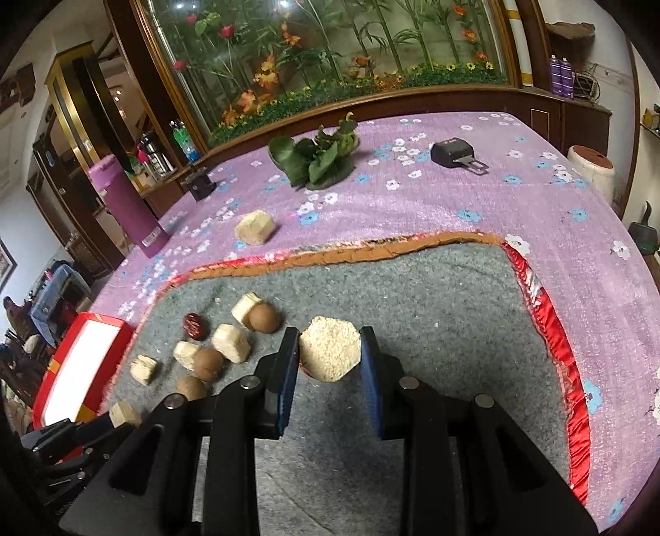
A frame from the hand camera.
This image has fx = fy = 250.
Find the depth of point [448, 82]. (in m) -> 0.864 m
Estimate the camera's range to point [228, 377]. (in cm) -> 17.1 cm
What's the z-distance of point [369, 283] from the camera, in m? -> 0.192 m
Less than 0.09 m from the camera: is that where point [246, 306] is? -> Nope
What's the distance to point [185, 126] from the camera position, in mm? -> 1183 mm
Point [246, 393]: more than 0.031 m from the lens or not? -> Yep
